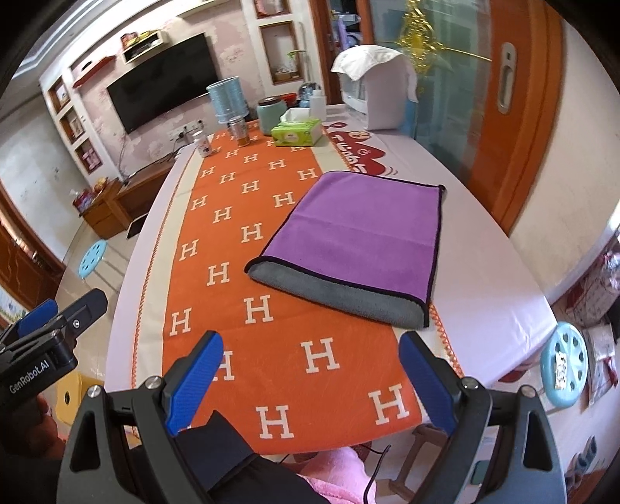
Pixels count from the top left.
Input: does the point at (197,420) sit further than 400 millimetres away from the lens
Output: No
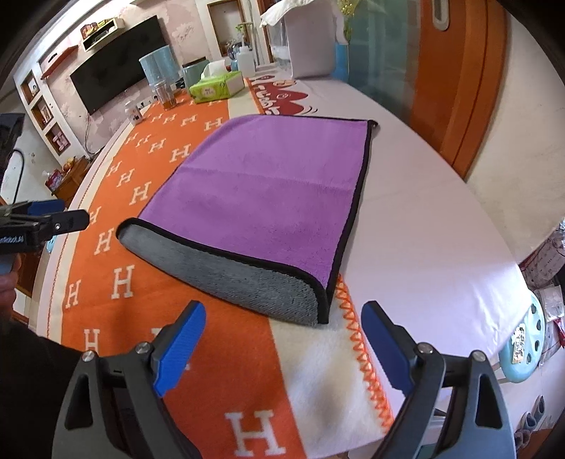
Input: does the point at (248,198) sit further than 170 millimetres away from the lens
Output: Yes
